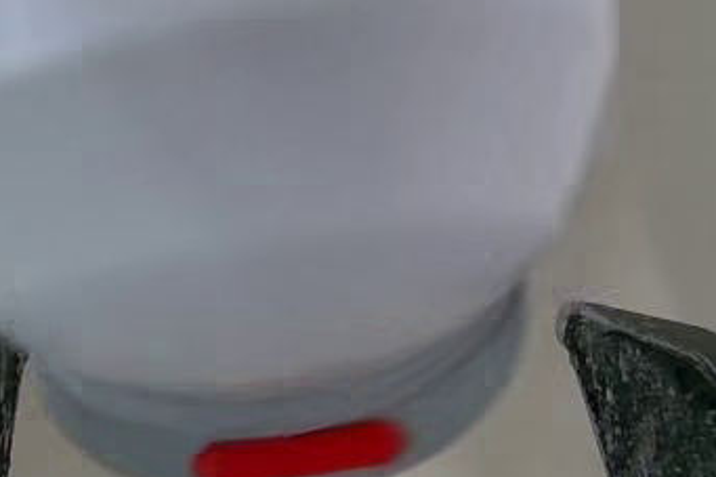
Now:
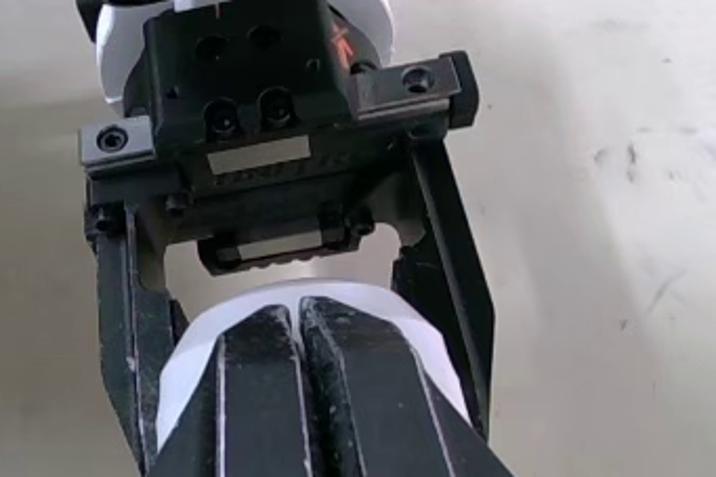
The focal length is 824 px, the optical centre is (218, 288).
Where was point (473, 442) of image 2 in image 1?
on the gripper
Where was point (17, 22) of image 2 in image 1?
out of view
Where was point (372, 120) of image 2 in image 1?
out of view
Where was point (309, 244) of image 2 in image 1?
out of view
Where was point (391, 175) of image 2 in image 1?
out of view
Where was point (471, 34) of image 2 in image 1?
out of view
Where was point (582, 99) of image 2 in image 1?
out of view
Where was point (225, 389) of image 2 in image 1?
on the gripper
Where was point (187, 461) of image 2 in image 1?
on the gripper
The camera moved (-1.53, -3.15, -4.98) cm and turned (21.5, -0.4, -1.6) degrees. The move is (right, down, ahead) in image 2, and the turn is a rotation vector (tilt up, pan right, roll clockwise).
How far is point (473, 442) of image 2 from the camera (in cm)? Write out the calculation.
Match in image 1: it moves with the camera, so can't triangulate
Depth by eye ≈ 6.8 cm
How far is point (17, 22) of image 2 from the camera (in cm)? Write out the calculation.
Match in image 1: out of view, so can't triangulate
Depth by eye ≈ 29.0 cm
